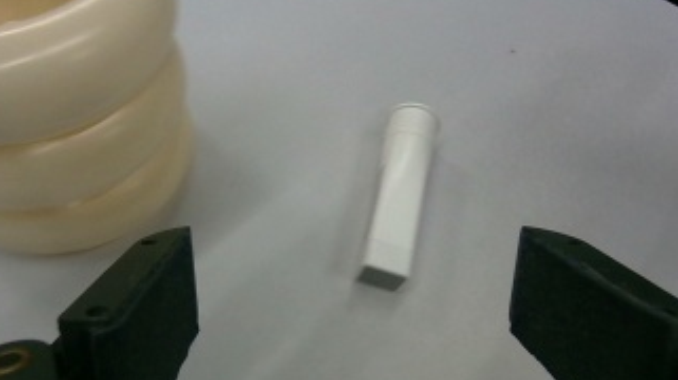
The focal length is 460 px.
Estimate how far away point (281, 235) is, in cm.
21.3
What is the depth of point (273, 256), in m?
0.207
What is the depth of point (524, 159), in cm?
25.9
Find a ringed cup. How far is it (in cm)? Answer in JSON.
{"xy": [28, 100], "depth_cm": 11.7}
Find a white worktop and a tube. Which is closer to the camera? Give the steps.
White worktop: at (554, 96), depth: about 28.7 cm
Tube: at (398, 193), depth: about 21.0 cm
Compare the depths: 21.0 < 28.7
Answer: tube
